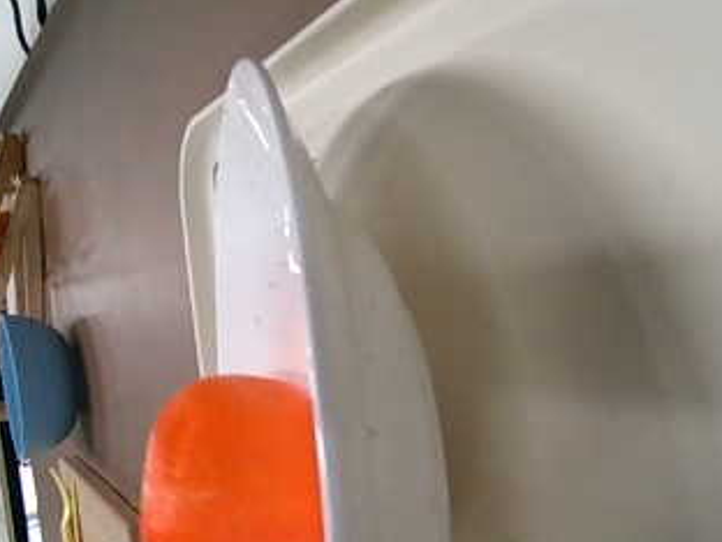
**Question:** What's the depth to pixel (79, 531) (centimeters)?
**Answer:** 82.1 centimeters

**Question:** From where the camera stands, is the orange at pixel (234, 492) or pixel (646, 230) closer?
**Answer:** pixel (646, 230)

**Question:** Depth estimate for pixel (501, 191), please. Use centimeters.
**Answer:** 21.2 centimeters

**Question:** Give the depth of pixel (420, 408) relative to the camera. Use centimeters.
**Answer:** 18.8 centimeters

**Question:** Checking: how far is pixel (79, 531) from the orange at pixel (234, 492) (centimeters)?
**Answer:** 66.8 centimeters

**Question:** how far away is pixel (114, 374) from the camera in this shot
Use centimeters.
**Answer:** 65.8 centimeters

